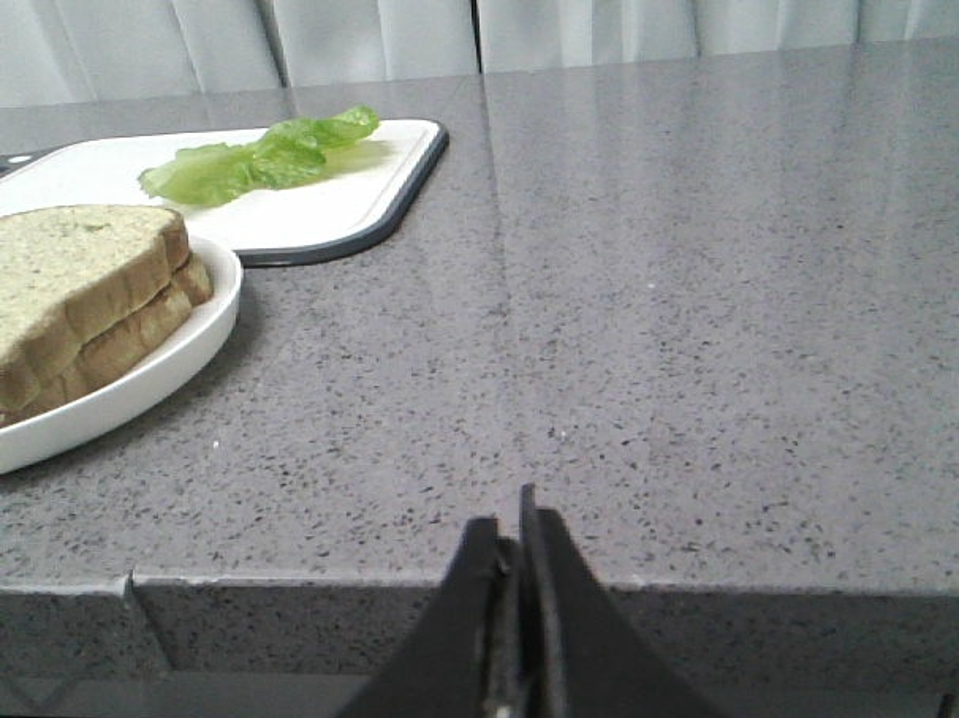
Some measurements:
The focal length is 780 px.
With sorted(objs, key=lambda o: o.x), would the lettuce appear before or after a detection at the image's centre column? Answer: Before
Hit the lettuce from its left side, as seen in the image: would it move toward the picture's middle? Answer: Yes
